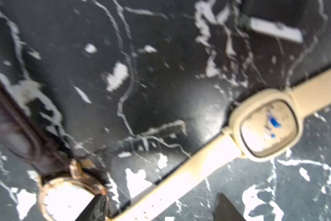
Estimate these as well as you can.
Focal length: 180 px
**What's the left/right, up/down, in/out move that gets the jaws onto the brown watch at <19, 133>? Tell me briefly.**
7.4 centimetres left, 3.3 centimetres up and 1.4 centimetres forward, relative to the hand.

**Which way should the end effector shift to line up with the cream watch at <209, 159>, left or right? Tell me briefly.**
Looks like right.

**Depth to the cream watch at <209, 159>, please. Tell me briefly.**
It's roughly 10.3 centimetres from the lens.

